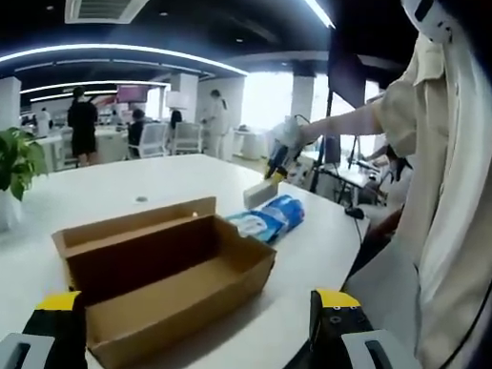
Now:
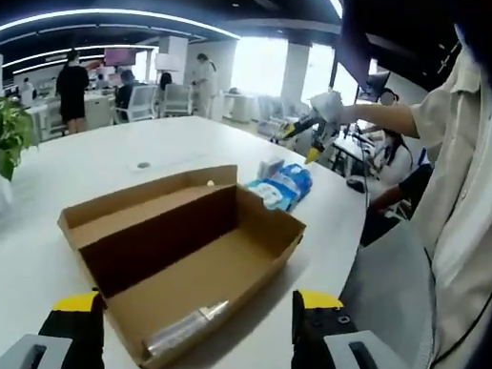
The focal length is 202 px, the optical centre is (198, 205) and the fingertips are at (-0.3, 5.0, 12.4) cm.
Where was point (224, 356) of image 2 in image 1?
[186, 366]
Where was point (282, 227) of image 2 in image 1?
[250, 252]
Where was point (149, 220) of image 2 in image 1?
[128, 240]
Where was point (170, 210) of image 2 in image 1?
[150, 233]
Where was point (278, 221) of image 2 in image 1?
[248, 247]
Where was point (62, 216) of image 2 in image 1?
[59, 234]
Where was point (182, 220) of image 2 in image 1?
[160, 244]
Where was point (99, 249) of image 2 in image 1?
[86, 261]
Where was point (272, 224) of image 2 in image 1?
[242, 250]
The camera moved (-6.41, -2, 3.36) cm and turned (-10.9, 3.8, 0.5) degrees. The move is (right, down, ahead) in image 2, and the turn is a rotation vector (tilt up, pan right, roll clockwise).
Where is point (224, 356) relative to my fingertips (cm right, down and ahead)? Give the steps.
Same point in image 1: (186, 366)
Lens distortion: too large to triangulate
Estimated depth ~ 19.8 cm
Right of the camera ~ 3.3 cm
Down from the camera ~ 18.7 cm
From the fingertips = (right, down, depth) - fingertips = (3.3, 18.7, 19.8) - (-0.3, 5.0, 12.4) = (3.6, 13.7, 7.4) cm
Would the fingertips close on that exact spot? no
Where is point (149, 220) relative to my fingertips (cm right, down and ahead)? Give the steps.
Same point in image 1: (128, 240)
Lens distortion: too large to triangulate
Estimated depth ~ 26.6 cm
Right of the camera ~ -6.6 cm
Down from the camera ~ 2.1 cm
From the fingertips = (right, down, depth) - fingertips = (-6.6, 2.1, 26.6) - (-0.3, 5.0, 12.4) = (-6.3, -2.9, 14.2) cm
Would the fingertips close on that exact spot? no
